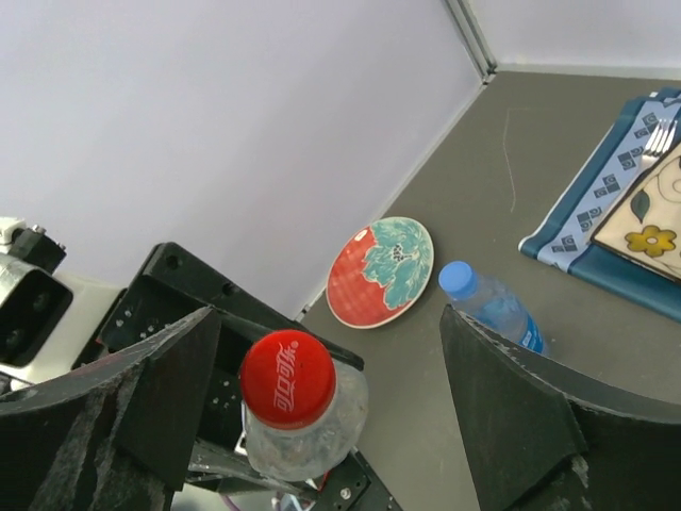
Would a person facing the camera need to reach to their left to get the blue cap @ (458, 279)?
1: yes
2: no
1: yes

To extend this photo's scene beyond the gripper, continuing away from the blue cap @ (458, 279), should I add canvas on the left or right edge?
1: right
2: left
2: left

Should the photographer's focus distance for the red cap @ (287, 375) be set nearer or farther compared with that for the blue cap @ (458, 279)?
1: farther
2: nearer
2: nearer

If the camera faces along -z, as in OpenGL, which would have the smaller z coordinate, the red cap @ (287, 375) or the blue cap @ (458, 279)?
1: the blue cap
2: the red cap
1: the blue cap

